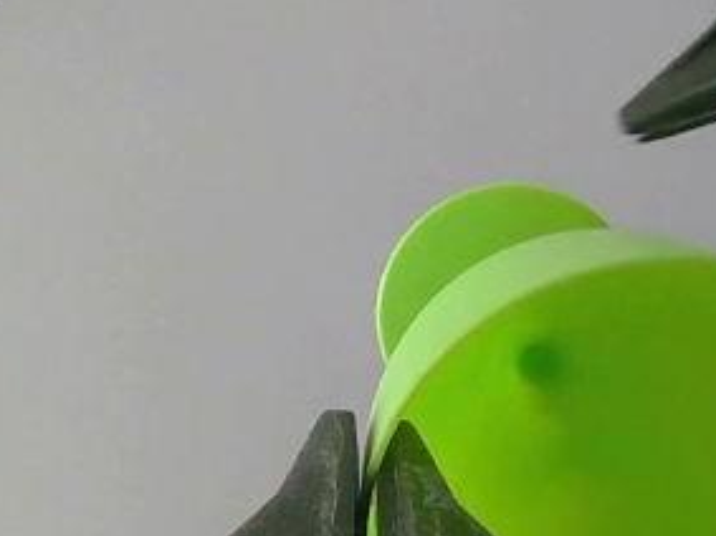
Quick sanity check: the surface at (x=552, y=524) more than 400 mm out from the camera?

no

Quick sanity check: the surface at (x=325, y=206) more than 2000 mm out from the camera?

no

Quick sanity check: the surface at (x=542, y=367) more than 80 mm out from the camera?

yes

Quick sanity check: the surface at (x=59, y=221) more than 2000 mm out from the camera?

no

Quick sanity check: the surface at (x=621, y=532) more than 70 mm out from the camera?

yes

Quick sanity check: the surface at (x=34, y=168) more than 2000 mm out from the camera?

no

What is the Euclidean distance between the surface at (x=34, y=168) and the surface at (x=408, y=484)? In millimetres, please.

Straight line: 834 mm.

